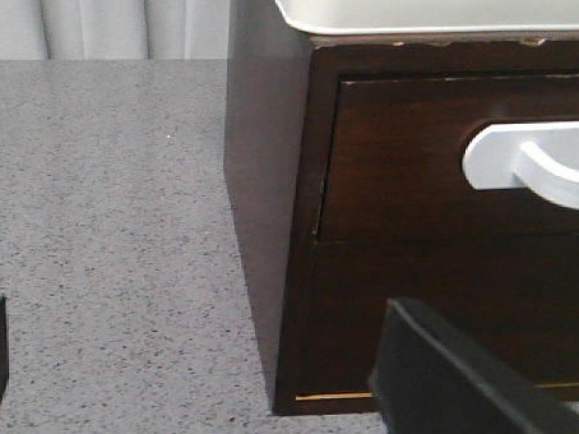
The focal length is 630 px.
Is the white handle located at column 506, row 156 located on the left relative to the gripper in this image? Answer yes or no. no
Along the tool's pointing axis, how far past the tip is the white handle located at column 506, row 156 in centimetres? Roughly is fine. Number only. 15
